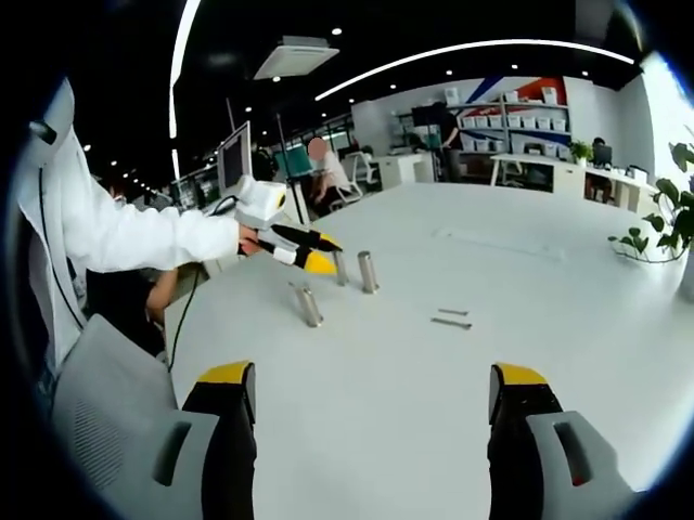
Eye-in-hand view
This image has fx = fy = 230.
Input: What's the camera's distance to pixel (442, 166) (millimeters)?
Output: 3731
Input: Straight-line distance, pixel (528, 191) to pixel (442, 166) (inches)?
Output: 135.5
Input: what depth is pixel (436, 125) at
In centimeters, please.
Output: 335.3
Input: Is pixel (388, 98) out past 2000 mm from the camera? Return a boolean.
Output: True
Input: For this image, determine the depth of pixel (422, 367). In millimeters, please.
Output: 219
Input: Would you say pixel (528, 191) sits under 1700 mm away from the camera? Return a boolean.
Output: True
